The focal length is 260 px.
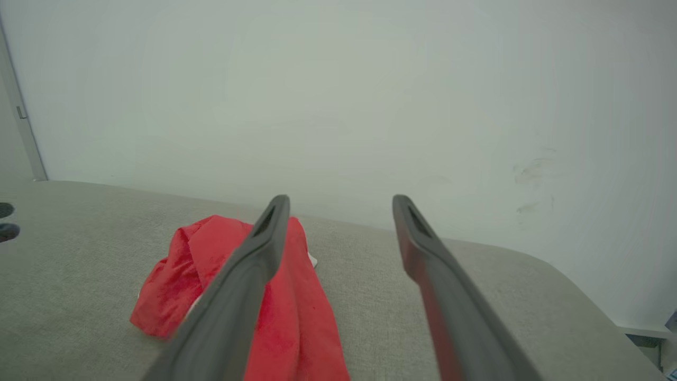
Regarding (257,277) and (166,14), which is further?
(166,14)

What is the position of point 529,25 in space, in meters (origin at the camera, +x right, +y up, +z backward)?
(0.369, 0.310, -0.477)

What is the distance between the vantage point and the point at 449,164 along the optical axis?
588 mm

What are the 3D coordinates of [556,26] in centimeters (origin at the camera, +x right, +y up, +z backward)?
(42.0, 30.7, -47.0)

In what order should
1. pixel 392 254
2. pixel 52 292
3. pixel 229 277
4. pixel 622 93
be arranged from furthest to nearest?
1. pixel 622 93
2. pixel 392 254
3. pixel 52 292
4. pixel 229 277

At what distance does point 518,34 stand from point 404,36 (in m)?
0.216

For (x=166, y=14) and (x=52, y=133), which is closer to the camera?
(x=166, y=14)

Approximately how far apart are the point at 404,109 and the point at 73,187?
71.3cm

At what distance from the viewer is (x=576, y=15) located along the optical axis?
458 millimetres

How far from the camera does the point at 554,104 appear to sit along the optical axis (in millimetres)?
515

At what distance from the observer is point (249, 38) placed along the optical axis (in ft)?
1.841

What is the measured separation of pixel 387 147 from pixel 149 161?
641 mm

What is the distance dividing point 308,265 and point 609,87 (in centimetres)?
67.6

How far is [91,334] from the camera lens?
0.733 feet

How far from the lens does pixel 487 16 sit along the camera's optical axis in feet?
1.586

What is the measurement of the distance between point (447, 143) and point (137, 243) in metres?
0.592

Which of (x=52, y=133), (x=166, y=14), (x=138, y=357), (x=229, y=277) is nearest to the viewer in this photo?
(x=229, y=277)

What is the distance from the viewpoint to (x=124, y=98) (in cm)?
65.2

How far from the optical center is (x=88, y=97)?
66.8cm

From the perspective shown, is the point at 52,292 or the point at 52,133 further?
the point at 52,133

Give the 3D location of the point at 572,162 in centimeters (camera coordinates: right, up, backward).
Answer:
(51.5, 5.4, -54.6)

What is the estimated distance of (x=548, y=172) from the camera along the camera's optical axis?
22.07 inches

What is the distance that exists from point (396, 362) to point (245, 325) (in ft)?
0.730
